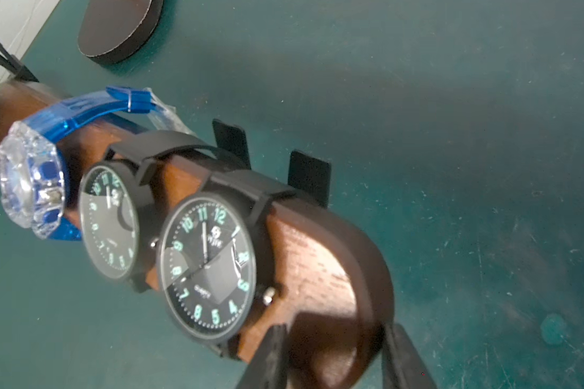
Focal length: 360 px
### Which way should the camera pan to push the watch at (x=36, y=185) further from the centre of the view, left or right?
right

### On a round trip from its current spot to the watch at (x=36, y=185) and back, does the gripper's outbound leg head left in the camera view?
yes

